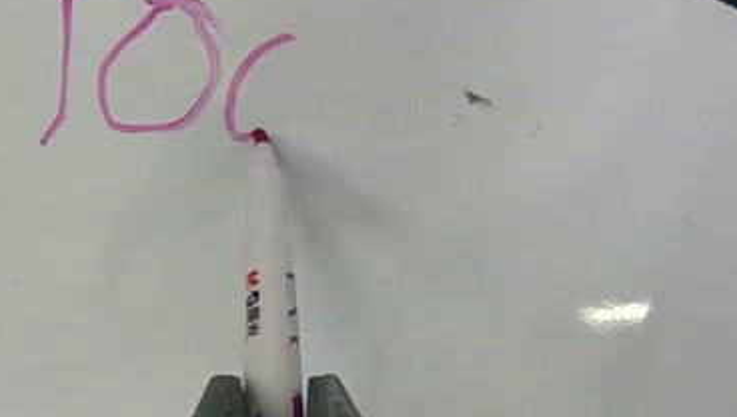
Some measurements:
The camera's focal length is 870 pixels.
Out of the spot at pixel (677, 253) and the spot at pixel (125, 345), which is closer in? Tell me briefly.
The spot at pixel (677, 253), it seems.
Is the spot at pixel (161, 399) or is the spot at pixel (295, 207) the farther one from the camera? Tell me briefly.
The spot at pixel (161, 399) is deeper.
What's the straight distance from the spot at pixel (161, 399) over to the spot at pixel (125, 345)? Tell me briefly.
Looks like 1.9 cm.
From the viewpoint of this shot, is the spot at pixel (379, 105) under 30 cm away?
yes
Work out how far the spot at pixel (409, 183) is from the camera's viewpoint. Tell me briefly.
Estimated at 18.8 cm.
